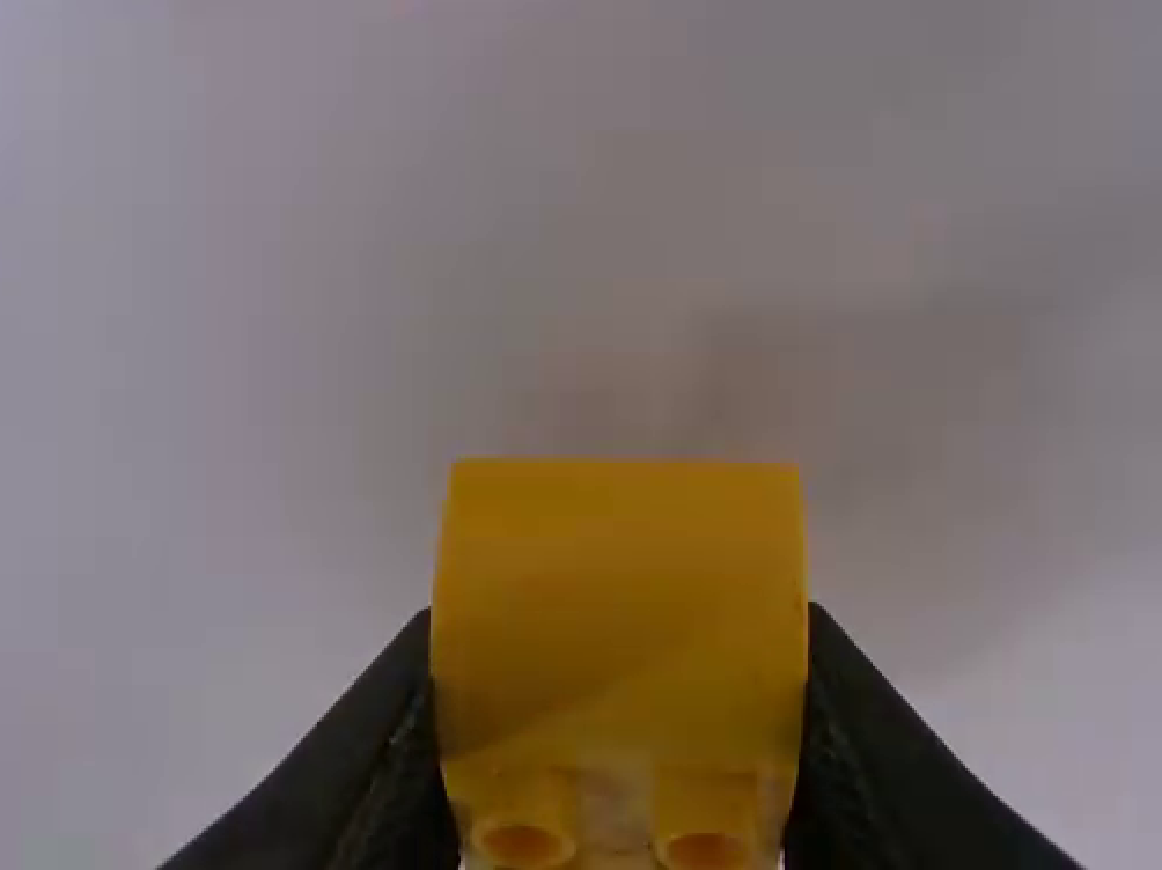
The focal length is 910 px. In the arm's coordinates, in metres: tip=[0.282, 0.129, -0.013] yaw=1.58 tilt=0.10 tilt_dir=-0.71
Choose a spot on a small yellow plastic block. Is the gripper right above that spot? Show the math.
Small yellow plastic block: at (621, 568)
Where the gripper would land: (622, 658)
Gap right in the image ≈ 0.001 m
Gap up in the image ≈ 0.022 m
Image right, in the arm's axes = (cos(yaw), sin(yaw)) = (cos(1.58), sin(1.58)) = (-0.009, 1.000)
Image up, in the arm's axes = (-sin(yaw), cos(yaw)) = (-1.000, -0.009)
Move = gap right * image right + gap up * image up = 0.001 * (-0.009, 1.000) + 0.022 * (-1.000, -0.009) = (-0.022, 0.001) m
Goal = tip + move = (0.282, 0.129) + (-0.022, 0.001) = (0.260, 0.130) m
Length of the move = sqrt((-0.022)^2 + 0.001^2) = 0.022 m
Lined up (within 0.02 m)? 0.022 >= 0.02, so no
